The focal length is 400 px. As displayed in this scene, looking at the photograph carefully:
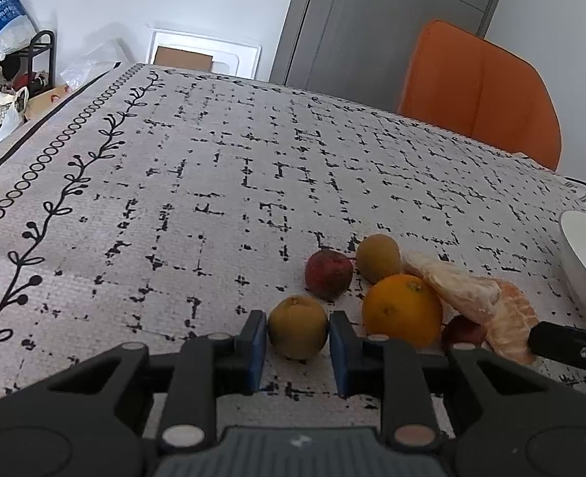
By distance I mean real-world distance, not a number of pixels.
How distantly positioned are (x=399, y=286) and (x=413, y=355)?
83 millimetres

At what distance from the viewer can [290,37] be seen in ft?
4.890

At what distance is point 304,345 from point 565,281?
26.6 centimetres

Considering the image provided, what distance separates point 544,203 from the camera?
1.327 feet

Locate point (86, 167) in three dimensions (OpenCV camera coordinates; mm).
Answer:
(-134, -45, 229)

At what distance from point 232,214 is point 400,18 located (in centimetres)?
161.3

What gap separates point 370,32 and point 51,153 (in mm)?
1580

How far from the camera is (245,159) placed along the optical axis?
28.4 centimetres

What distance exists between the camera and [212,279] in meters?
0.186

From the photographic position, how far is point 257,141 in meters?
0.314

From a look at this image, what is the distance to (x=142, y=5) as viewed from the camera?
1.342 metres

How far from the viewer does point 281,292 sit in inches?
7.60

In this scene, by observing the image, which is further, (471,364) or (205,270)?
(205,270)

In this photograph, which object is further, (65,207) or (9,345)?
(65,207)

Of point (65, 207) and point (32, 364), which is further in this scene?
point (65, 207)

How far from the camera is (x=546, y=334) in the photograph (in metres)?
0.167

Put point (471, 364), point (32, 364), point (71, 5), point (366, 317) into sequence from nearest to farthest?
point (471, 364) < point (32, 364) < point (366, 317) < point (71, 5)

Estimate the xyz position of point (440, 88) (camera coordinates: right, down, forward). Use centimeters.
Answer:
(28.6, -28.8, 68.7)

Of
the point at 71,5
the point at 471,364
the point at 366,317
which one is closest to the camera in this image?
the point at 471,364

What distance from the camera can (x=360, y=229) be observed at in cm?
24.7

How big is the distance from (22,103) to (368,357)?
5.279 feet

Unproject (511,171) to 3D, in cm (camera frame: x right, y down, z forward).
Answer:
(27.6, -8.3, 44.0)

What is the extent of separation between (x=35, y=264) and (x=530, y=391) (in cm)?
19.5
